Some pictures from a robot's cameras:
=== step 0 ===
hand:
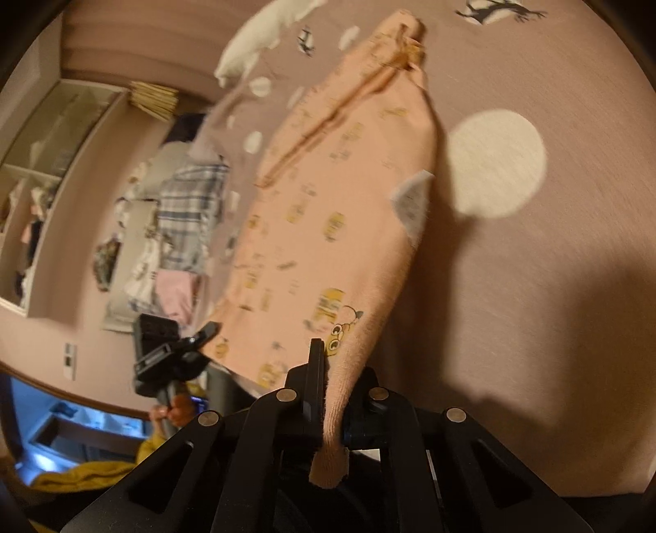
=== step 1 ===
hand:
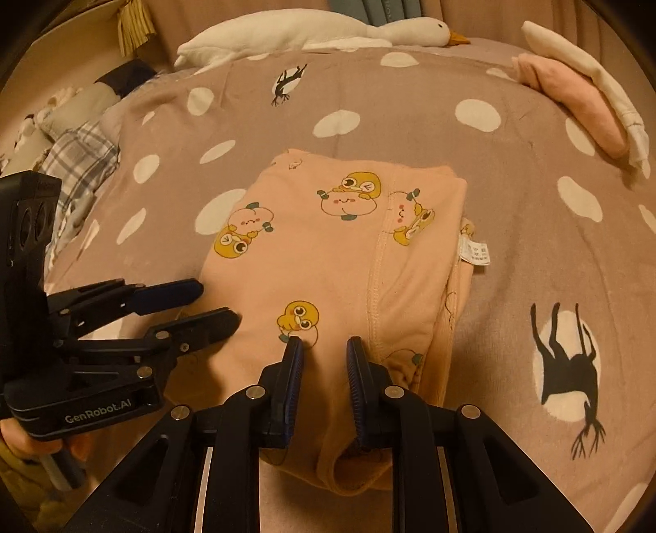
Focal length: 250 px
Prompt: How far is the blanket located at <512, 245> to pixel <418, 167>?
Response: 115 mm

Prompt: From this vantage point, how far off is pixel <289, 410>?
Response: 74 mm

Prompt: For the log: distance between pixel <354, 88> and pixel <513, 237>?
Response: 300 mm

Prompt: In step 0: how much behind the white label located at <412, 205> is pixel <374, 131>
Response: 68 mm

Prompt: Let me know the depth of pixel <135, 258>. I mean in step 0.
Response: 940 mm

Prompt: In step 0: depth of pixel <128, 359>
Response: 1007 mm

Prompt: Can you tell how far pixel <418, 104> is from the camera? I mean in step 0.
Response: 126 mm

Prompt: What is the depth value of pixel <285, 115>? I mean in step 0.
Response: 479 mm

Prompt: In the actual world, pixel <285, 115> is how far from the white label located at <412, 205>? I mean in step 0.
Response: 532 mm

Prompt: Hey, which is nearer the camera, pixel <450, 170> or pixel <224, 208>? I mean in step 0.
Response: pixel <450, 170>

